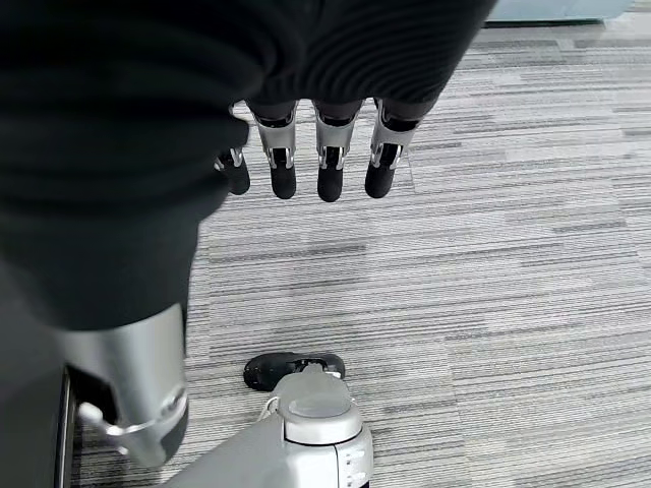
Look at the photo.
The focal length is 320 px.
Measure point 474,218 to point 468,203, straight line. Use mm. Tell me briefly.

Best guess: 34 mm.

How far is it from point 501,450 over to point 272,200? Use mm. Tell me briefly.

~639 mm

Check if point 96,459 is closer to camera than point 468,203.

yes

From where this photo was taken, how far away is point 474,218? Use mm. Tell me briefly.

Somewhere near 681 mm.

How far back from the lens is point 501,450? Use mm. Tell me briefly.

Somewhere near 568 mm.

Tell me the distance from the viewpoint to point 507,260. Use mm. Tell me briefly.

It's 656 mm away.

